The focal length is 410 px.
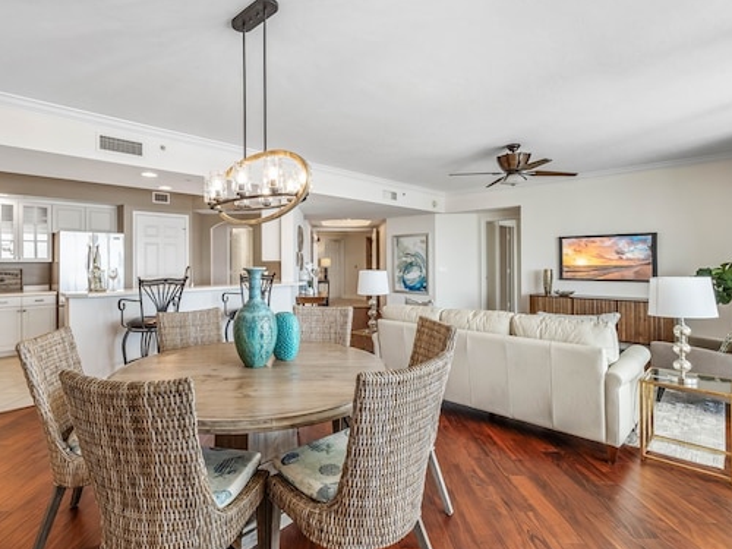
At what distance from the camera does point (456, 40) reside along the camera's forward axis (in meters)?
2.33

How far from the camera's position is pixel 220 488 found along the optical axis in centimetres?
147

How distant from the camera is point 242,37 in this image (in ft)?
7.05

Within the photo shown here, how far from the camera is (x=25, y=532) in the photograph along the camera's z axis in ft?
6.09

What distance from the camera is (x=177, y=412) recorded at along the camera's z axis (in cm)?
112

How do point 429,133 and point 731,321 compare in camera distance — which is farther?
point 731,321

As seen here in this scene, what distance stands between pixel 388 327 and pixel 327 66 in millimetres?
2219

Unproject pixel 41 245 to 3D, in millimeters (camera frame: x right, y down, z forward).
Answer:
(-4797, -430, 5620)

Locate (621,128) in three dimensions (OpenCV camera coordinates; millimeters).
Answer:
(2419, -1410, 4141)

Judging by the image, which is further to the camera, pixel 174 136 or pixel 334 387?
pixel 174 136

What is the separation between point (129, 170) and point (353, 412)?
11.5 feet

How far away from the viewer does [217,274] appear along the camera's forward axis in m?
7.54

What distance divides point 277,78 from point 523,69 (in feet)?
5.34

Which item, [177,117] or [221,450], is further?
[177,117]

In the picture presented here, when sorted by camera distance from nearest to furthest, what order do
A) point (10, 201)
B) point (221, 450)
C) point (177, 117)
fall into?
point (221, 450) < point (177, 117) < point (10, 201)

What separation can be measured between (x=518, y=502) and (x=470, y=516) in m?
0.31

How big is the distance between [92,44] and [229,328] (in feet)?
10.6

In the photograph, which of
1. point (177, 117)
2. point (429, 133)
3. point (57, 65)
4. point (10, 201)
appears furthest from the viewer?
point (10, 201)

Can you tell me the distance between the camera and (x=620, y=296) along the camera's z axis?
6.17 meters

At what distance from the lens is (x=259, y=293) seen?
2239 millimetres

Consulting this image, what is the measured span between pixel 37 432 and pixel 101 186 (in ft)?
14.1

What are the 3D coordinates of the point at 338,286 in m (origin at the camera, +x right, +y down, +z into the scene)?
(-0.98, 0.38, 13.92)

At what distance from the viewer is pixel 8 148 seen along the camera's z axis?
278 centimetres
